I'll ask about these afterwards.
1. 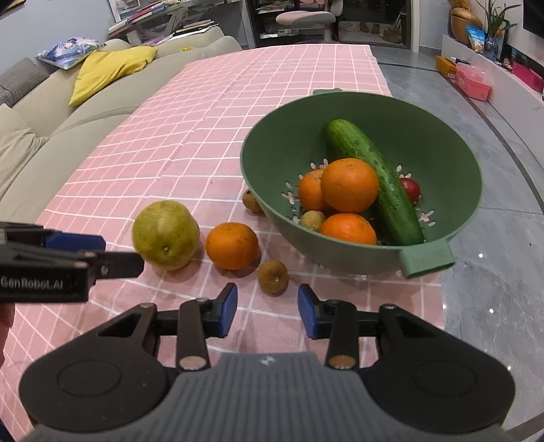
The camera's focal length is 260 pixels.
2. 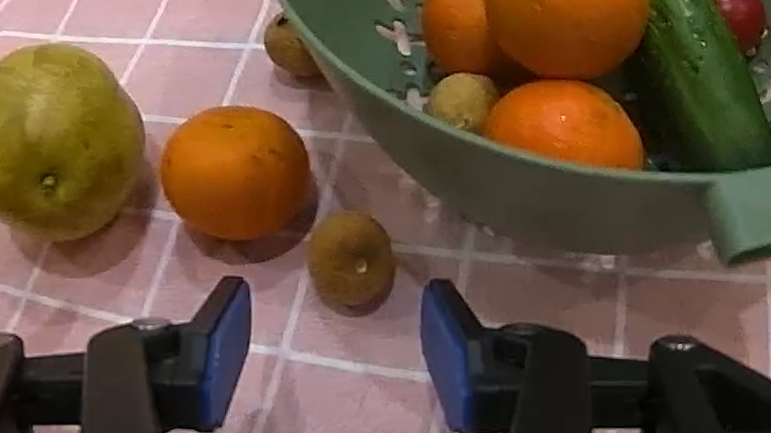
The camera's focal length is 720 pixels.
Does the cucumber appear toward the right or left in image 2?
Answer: right
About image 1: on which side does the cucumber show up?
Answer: right
